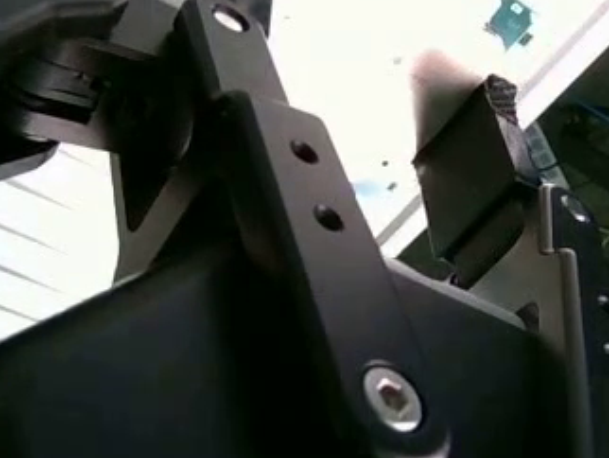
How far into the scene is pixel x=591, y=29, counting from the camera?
approx. 39 centimetres
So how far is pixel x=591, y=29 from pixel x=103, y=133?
approx. 34 centimetres
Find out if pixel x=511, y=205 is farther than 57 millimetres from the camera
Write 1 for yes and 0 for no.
1
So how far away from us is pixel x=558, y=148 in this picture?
approx. 145 centimetres
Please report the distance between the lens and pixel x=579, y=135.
approx. 144 centimetres
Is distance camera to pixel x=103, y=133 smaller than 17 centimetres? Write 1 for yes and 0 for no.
1
